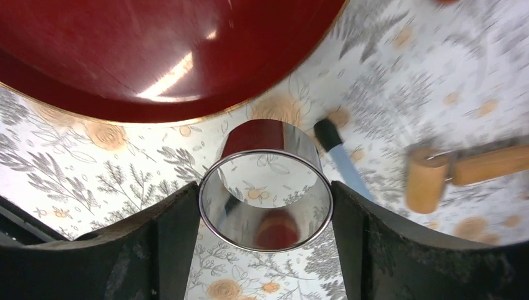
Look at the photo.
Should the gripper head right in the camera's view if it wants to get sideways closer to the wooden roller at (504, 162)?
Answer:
Yes
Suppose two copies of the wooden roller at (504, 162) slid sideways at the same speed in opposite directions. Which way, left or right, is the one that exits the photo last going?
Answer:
Left
